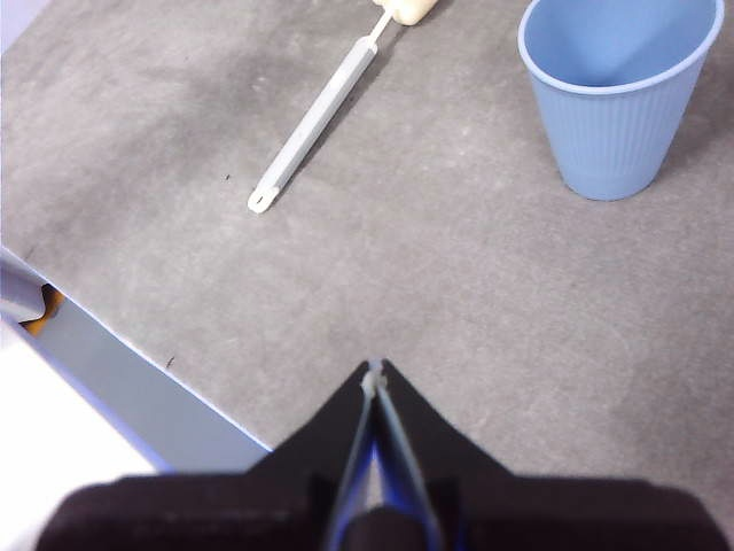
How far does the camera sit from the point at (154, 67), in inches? Approx. 21.4 in
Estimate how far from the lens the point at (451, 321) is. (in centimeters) Approx. 31.3 cm
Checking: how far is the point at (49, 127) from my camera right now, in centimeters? Approx. 56.7 cm
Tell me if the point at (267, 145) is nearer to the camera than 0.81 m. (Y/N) Y
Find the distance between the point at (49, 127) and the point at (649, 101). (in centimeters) Approx. 59.2 cm
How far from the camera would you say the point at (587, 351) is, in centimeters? Approx. 28.0 cm
